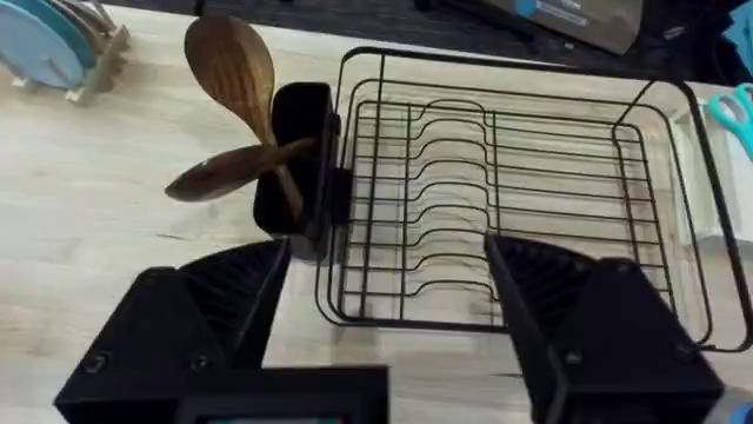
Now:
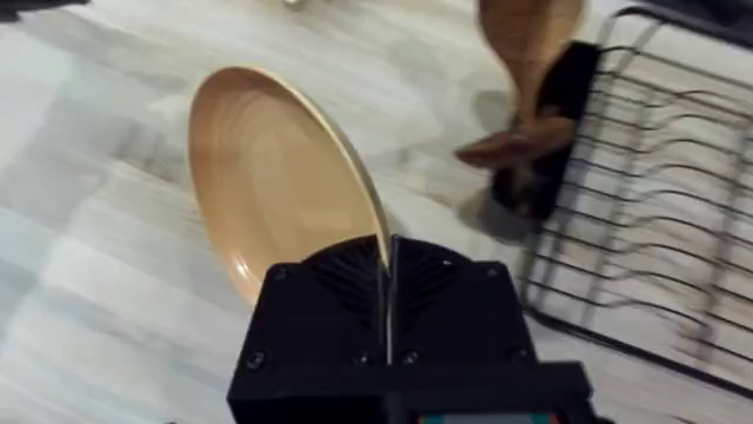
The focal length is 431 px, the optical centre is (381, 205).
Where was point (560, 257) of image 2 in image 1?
[371, 263]
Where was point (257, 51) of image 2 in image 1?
[47, 151]
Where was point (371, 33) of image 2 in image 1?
[160, 111]
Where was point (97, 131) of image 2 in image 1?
out of view
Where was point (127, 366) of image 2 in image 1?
out of view
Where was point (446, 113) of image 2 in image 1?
hidden
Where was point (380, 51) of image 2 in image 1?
[171, 125]
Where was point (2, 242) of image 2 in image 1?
out of view
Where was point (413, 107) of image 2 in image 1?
hidden
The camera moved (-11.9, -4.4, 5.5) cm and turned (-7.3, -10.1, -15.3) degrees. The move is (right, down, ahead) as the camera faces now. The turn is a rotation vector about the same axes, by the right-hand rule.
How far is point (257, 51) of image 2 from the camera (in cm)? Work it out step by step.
Same point in image 1: (47, 151)
Lens distortion: small
Corrected for the turn = (47, 151) rotated by (7.3, 10.1, 15.3) degrees = (175, 32)
Shift in x = 175 - 257 = -82 px
Pixels from centre = 175 - 381 = -206 px
Depth = (focal length * move right - pixels from centre * move ahead) / shift = (431 * (-11.9) - (-206) * 5.5) / (-82) = (-5128.9 - (-1133)) / (-82) = -3995.9 / (-82) = 48.7 cm
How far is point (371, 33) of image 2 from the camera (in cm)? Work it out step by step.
Same point in image 1: (160, 111)
Lens distortion: small
Corrected for the turn = (160, 111) rotated by (7.3, 10.1, 15.3) degrees = (279, 16)
Shift in x = 279 - 371 = -92 px
Pixels from centre = 279 - 381 = -102 px
Depth = (focal length * move right - pixels from centre * move ahead) / shift = (431 * (-11.9) - (-102) * 5.5) / (-92) = (-5128.9 - (-561)) / (-92) = -4567.9 / (-92) = 49.7 cm
